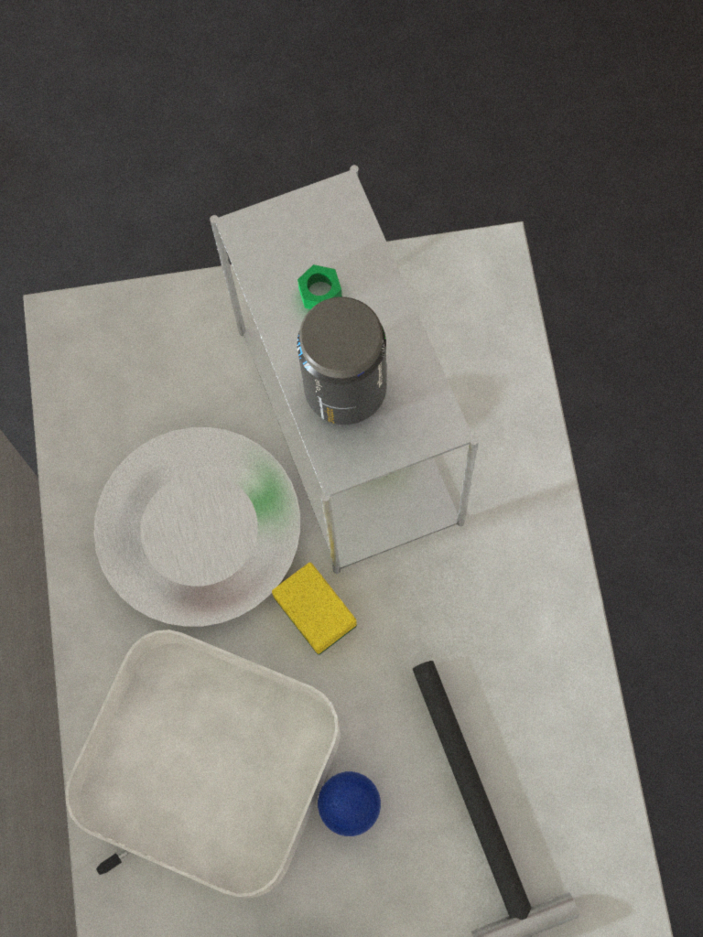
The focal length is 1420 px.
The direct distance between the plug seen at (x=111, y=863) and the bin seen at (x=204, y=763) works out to 0.14 m.
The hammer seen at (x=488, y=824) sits 1.49 m from the camera.
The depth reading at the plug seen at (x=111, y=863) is 1.50 m.
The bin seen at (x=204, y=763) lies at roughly 1.54 m from the camera.
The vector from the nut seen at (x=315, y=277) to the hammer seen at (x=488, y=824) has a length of 0.60 m.
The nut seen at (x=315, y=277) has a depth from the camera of 1.40 m.
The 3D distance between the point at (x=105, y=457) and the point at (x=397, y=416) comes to 0.45 m.
